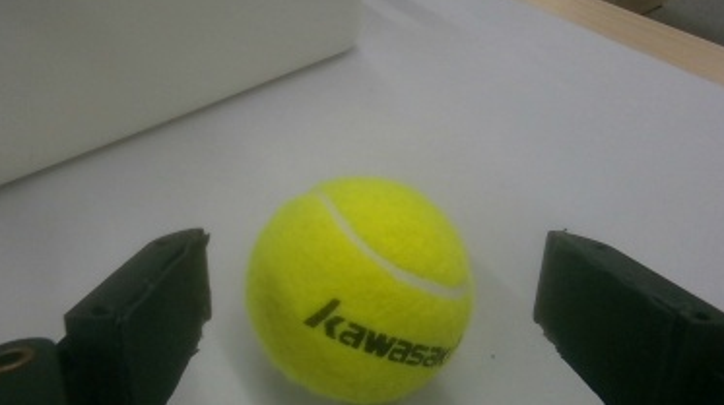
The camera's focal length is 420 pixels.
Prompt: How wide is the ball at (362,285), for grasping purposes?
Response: About 6.0 centimeters.

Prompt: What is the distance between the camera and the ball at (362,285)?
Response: About 9.9 centimeters.

